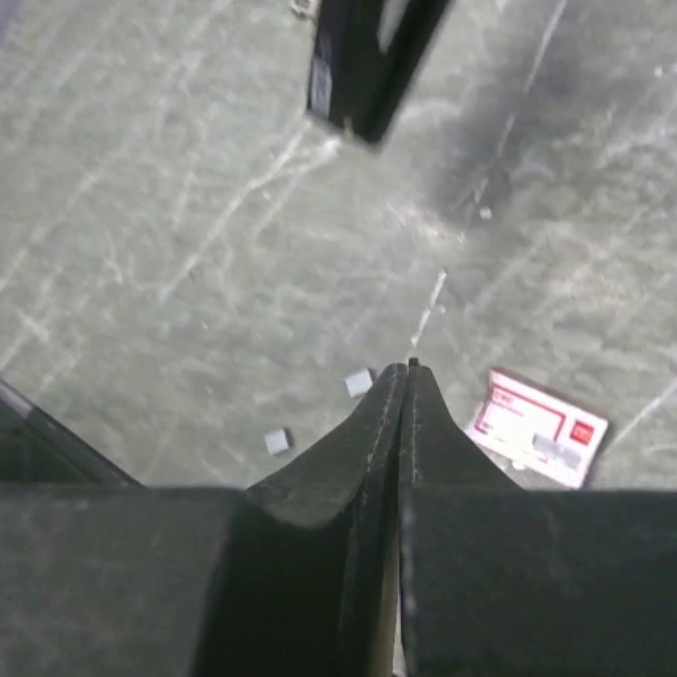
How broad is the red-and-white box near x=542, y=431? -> 1.6 inches
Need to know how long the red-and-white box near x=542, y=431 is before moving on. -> 2.4 inches
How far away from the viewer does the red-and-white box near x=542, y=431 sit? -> 12.5 inches
